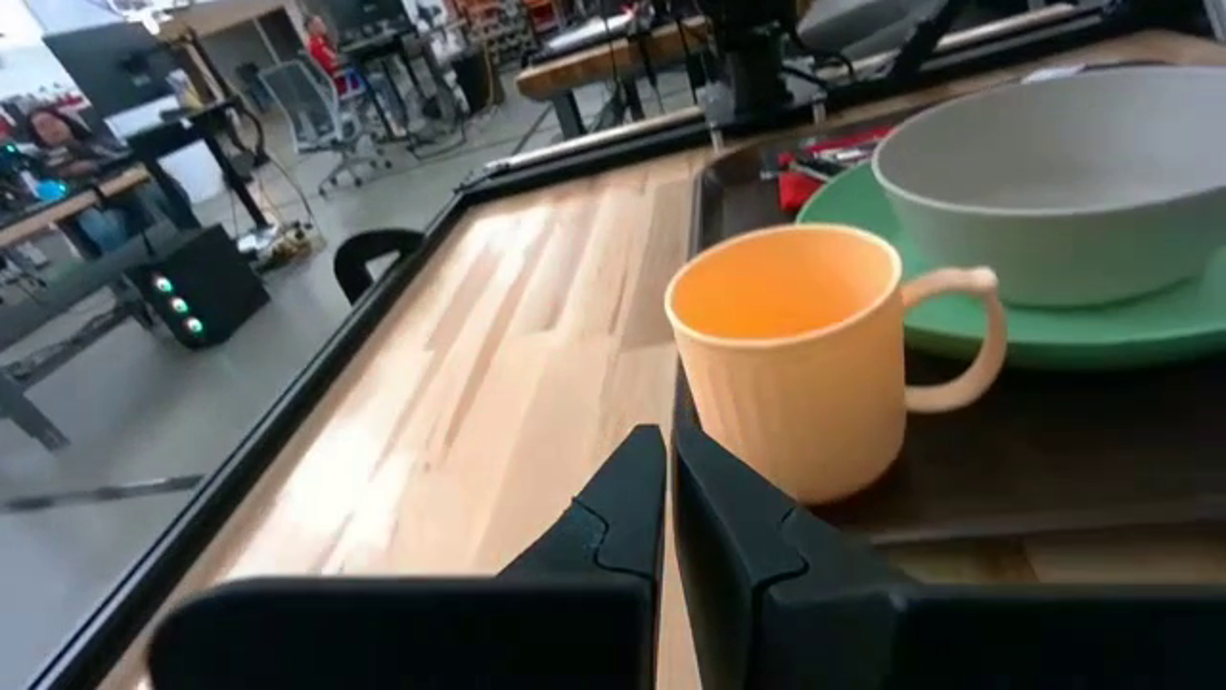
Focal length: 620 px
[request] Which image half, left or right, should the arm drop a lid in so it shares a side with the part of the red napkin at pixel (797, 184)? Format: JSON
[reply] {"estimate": "right"}
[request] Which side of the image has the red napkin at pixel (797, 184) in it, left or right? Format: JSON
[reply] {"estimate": "right"}
